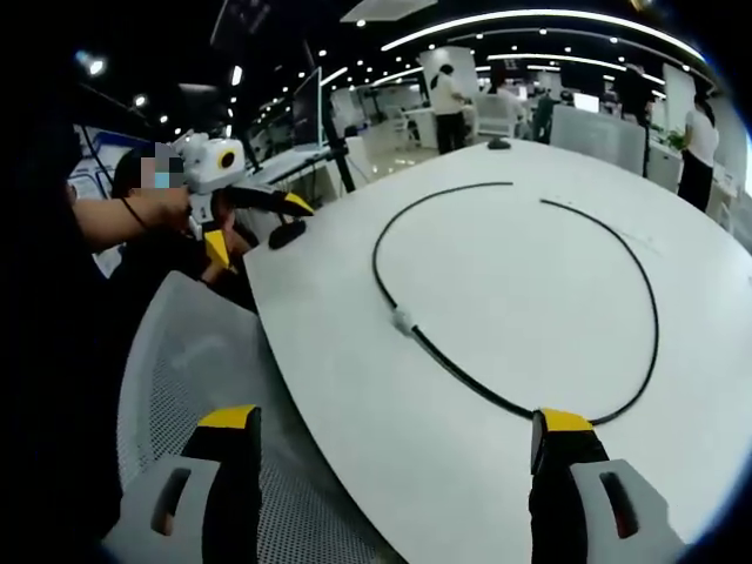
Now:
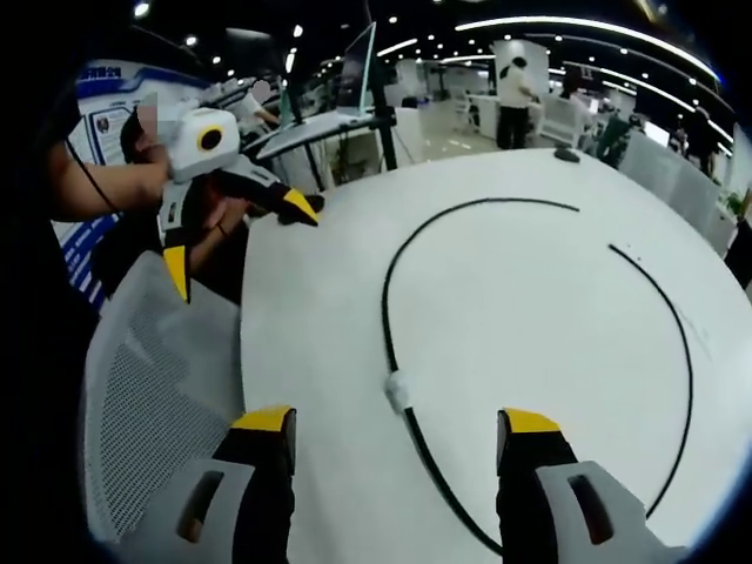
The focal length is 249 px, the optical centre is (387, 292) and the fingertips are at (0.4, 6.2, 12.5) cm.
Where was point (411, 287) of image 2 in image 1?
[396, 262]
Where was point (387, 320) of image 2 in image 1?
[380, 282]
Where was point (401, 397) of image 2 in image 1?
[407, 320]
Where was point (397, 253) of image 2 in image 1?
[376, 243]
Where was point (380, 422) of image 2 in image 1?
[393, 347]
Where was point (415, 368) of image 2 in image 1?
[415, 305]
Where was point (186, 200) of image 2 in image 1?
[211, 206]
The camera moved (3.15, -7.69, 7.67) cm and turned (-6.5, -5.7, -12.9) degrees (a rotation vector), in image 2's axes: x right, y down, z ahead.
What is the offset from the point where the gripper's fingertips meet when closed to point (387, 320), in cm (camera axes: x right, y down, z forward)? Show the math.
In image 1: (380, 282)
Lens distortion: small
With the camera's turn undone = (380, 282) rotated by (6.5, 5.7, 12.9) degrees = (410, 255)
Parallax in y = 255 - 320 = -65 px
Pixels from centre = 255 - 292 = -37 px
Depth = (focal length * move down - pixels from centre * move ahead) / parallax = (249 * (-7.69) - (-37) * 7.67) / (-65) = (-1914.81 - (-283.79)) / (-65) = -1631.02 / (-65) = 25.1 cm
Right of the camera = (x - centre x) * depth / focal length = (387 - 387) * 25.1 / 249 = 0.0 cm
Down from the camera = (y - centre y) * depth / focal length = (320 - 292) * 25.1 / 249 = 2.8 cm
Offset = (right, down, depth) - fingertips = (0.0, 2.8, 25.1) - (0.4, 6.2, 12.5) = (-0.4, -3.4, 12.6) cm
Would the fingertips close on that exact spot? no
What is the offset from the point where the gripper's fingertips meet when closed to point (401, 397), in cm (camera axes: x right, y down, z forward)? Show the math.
In image 1: (407, 320)
Lens distortion: small
With the camera's turn undone = (407, 320) rotated by (6.5, 5.7, 12.9) degrees = (428, 299)
Parallax in y = 299 - 397 = -98 px
Pixels from centre = 299 - 292 = 7 px
Depth = (focal length * move down - pixels from centre * move ahead) / parallax = (249 * (-7.69) - 7 * 7.67) / (-98) = (-1914.81 - 53.69) / (-98) = -1968.5 / (-98) = 20.1 cm
Right of the camera ≈ 1.2 cm
Down from the camera ≈ 9.0 cm
Offset = (right, down, depth) - fingertips = (1.2, 9.0, 20.1) - (0.4, 6.2, 12.5) = (0.8, 2.8, 7.6) cm
Would the fingertips close on that exact spot? no
